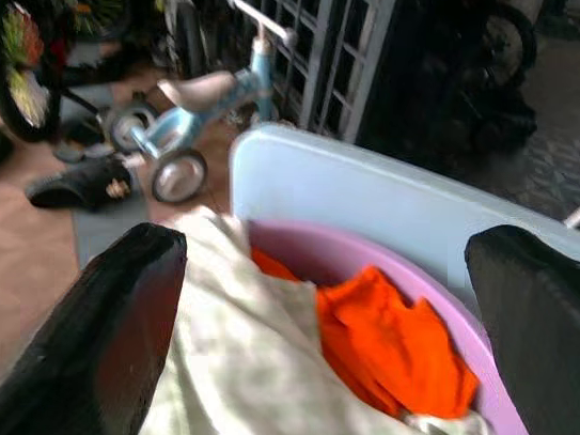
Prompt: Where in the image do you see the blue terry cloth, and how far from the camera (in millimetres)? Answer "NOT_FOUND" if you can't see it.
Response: NOT_FOUND

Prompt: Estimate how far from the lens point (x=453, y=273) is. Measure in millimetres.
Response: 381

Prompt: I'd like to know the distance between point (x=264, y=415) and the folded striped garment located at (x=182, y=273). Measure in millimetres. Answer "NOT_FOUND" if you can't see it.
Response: NOT_FOUND

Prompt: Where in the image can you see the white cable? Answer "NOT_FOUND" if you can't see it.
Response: NOT_FOUND

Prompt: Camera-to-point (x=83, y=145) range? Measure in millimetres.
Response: 1318

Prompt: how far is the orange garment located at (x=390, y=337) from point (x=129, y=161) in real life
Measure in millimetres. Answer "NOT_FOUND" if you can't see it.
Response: 1173

